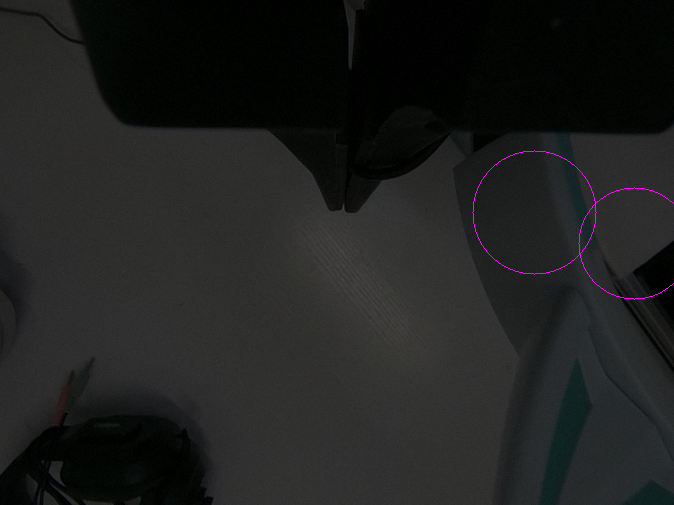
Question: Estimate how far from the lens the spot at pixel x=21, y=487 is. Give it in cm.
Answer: 35.5 centimetres

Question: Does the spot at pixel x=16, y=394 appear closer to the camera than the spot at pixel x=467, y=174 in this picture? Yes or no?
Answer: no

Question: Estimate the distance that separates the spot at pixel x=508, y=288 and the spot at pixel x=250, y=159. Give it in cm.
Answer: 27.5 centimetres

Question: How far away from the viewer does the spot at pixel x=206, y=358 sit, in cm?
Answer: 36.4 centimetres

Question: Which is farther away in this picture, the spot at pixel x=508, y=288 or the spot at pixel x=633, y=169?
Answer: the spot at pixel x=633, y=169

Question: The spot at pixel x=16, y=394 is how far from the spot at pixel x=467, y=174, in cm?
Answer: 42.9 centimetres

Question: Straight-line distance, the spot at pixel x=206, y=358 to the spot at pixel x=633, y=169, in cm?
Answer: 40.0 centimetres

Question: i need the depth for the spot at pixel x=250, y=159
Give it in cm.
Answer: 33.4 centimetres

